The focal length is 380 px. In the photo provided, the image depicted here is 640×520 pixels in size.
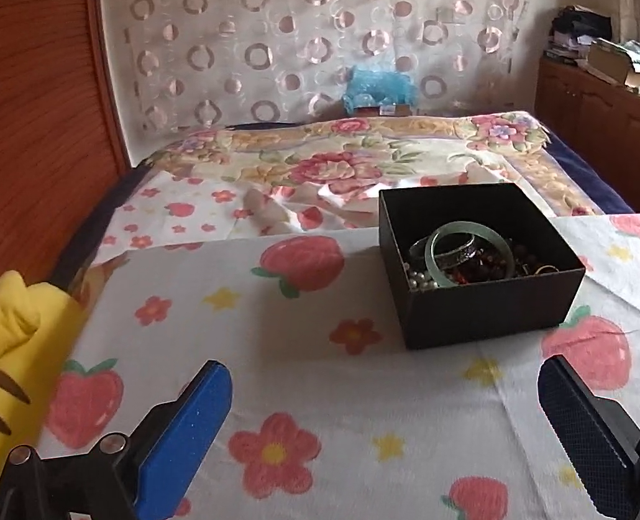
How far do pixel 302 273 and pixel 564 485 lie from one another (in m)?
0.253

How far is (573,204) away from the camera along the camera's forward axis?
0.847 meters

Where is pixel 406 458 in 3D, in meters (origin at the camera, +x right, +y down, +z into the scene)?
(0.045, 0.111, 0.189)

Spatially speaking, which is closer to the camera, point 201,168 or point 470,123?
point 201,168

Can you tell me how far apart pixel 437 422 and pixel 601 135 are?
1.839 metres

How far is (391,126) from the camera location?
4.263 feet

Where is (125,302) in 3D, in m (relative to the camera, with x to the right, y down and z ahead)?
(-0.180, 0.038, 0.319)

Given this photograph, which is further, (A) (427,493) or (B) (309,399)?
(B) (309,399)

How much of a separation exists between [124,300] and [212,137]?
1124 millimetres

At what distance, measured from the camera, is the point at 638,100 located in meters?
1.075

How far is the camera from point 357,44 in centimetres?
178.8

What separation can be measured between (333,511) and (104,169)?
119.2 centimetres

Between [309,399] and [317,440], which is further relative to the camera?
[309,399]

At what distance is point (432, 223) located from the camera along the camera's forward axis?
0.320 meters

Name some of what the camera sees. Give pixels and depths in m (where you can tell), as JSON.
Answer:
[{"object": "floral blanket", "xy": [337, 168], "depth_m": 1.115}, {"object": "yellow plush toy", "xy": [8, 379]}, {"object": "strawberry-print cloth", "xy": [387, 466], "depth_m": 0.188}, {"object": "pale green bangle", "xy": [437, 261]}, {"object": "black open box", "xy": [486, 310], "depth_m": 0.226}]

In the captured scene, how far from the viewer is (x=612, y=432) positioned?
58 millimetres

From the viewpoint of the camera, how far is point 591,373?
206 millimetres

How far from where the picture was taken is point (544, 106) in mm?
1817
